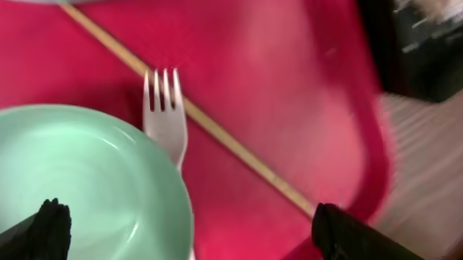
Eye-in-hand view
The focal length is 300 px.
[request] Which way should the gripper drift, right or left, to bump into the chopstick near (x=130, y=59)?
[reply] left
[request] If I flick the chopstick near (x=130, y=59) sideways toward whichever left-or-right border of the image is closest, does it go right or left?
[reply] left
